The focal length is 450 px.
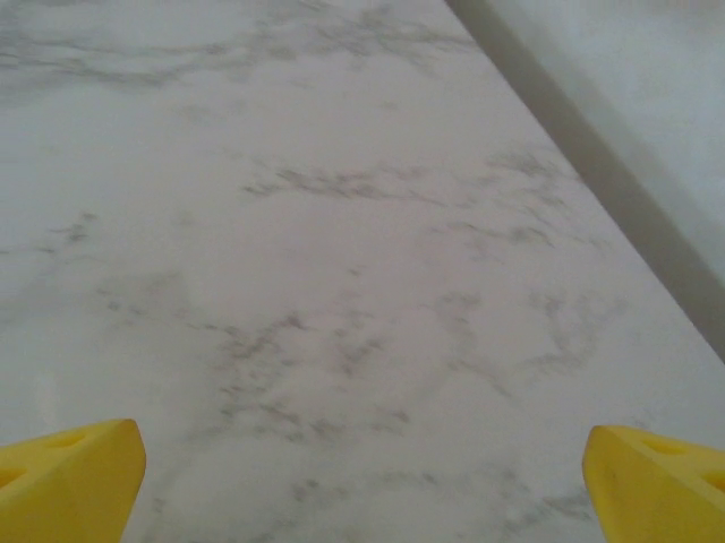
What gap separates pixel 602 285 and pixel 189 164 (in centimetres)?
21.5

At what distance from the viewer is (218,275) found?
0.18m

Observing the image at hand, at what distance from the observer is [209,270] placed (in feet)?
0.59

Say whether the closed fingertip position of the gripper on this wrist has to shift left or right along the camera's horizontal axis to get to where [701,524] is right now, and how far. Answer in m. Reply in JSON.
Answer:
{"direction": "right", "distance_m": 0.048}

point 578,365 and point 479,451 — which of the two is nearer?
point 479,451

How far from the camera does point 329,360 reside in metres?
0.17

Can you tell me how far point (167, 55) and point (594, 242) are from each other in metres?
0.26

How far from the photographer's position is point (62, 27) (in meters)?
0.23

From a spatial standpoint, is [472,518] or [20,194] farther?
[20,194]

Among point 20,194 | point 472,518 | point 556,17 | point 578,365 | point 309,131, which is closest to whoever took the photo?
point 472,518

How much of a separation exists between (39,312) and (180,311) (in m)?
0.05

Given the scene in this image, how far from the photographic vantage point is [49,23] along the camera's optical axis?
22.9 cm

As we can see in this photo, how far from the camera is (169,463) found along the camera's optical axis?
14.1 cm

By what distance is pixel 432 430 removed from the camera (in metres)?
0.17

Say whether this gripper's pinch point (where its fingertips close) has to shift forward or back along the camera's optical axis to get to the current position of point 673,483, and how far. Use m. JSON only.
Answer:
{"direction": "back", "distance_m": 0.025}

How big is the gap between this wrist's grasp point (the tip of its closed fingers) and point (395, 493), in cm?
7.3

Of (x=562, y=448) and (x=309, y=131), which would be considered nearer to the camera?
(x=562, y=448)

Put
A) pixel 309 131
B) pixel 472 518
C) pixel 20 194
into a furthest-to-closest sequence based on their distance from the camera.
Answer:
pixel 309 131, pixel 20 194, pixel 472 518

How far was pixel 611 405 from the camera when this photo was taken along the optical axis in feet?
0.64

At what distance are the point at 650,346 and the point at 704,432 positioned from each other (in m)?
0.04

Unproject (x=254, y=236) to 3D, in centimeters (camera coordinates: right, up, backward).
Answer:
(-4.7, 1.7, -19.3)

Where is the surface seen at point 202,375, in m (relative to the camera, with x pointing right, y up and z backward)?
(-0.057, -0.035, -0.158)

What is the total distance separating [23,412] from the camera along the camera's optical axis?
5.43 inches

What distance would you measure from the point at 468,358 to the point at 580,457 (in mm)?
59

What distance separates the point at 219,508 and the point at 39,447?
7.4cm

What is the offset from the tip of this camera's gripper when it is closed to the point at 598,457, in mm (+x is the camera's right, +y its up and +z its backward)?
(47, -1, 4)

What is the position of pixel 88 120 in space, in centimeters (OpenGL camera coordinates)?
(-12.6, 7.1, -20.3)
